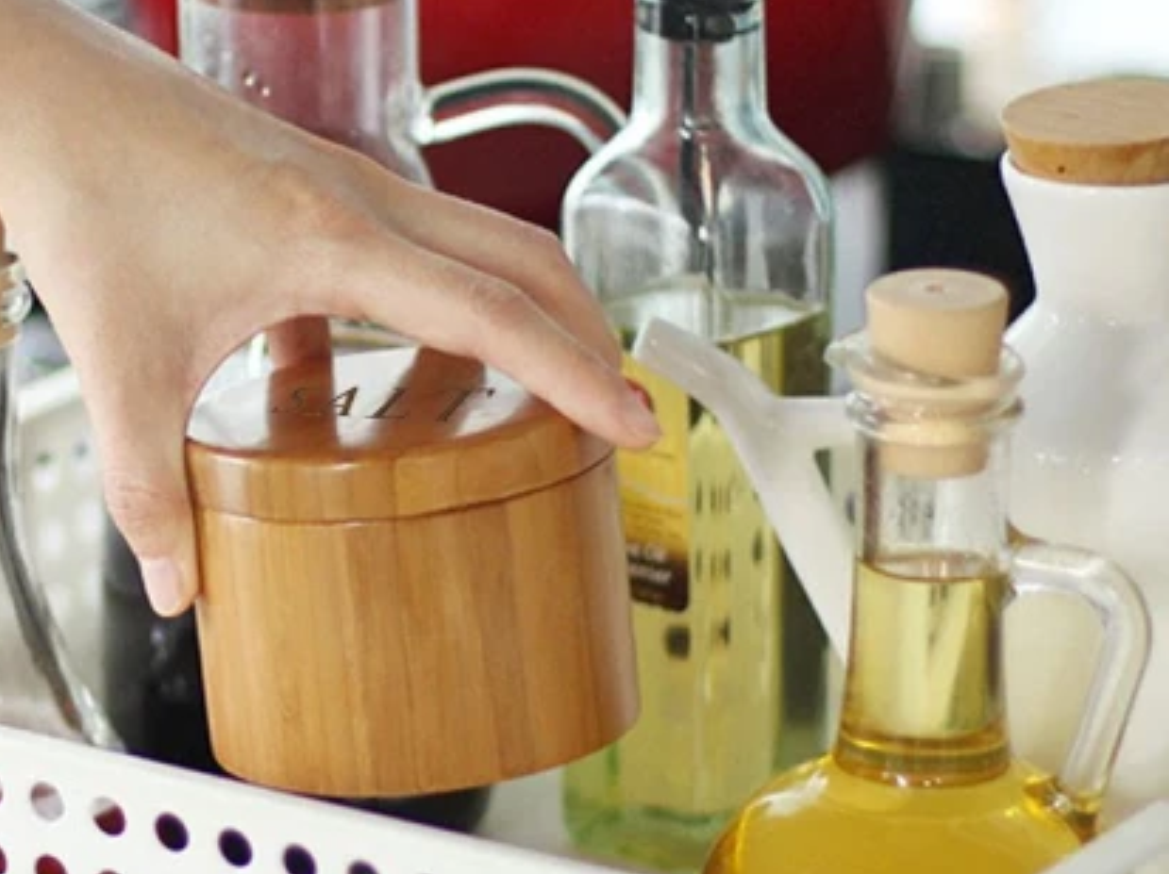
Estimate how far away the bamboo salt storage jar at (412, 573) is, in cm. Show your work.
Edge pixels: (197, 573), (627, 573)
Actual size ≈ 9.2 cm
Size in pixels = 627 - 197 = 430 px
Focal length ≈ 7040 px
Depth = focal length × actual size / size in pixels = 7040 × 9.2 / 430 = 150.6 cm
